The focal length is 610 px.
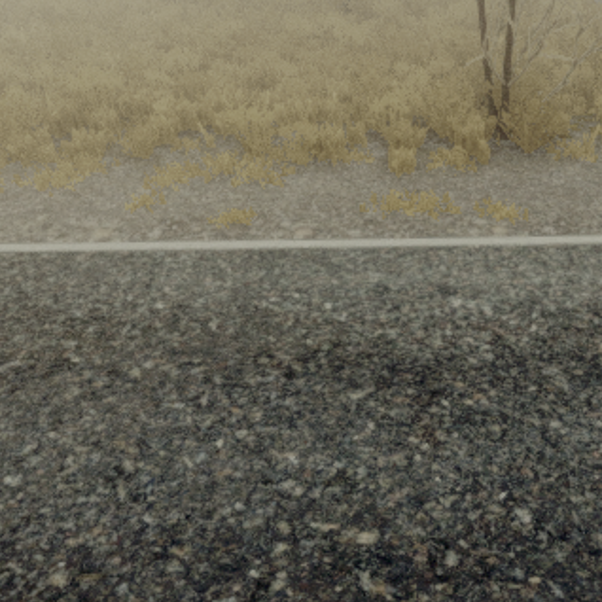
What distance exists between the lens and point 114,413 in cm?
415

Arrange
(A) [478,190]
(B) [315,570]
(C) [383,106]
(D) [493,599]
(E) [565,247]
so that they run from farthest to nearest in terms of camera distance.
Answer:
(C) [383,106], (A) [478,190], (E) [565,247], (B) [315,570], (D) [493,599]

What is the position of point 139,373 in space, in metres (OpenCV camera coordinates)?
(-1.08, 0.53, 4.47)

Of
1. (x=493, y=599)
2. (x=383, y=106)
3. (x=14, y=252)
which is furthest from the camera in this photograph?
(x=383, y=106)

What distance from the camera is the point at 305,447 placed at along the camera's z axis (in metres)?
3.72

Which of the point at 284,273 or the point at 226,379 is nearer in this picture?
the point at 226,379

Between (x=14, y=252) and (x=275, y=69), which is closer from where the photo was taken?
(x=14, y=252)

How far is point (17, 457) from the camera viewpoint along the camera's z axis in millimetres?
3943

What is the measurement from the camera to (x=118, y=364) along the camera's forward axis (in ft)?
15.0

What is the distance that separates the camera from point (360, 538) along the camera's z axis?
315 centimetres

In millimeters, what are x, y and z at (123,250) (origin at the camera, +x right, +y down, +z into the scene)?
(-1554, -430, 5995)

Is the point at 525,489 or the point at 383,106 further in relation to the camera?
the point at 383,106

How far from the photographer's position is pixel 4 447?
13.2 feet

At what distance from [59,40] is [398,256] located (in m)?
8.76

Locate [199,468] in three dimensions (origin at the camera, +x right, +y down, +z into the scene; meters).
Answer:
(-0.57, 1.01, 3.69)

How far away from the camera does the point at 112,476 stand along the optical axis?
12.2ft

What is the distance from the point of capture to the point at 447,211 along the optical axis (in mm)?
6364

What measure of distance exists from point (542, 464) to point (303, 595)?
5.13 ft

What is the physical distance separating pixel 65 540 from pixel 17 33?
11.4 meters

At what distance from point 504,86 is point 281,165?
2.94 metres

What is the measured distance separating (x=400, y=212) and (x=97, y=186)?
3.47 metres

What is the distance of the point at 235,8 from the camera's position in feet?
43.6

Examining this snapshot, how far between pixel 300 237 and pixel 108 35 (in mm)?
7824
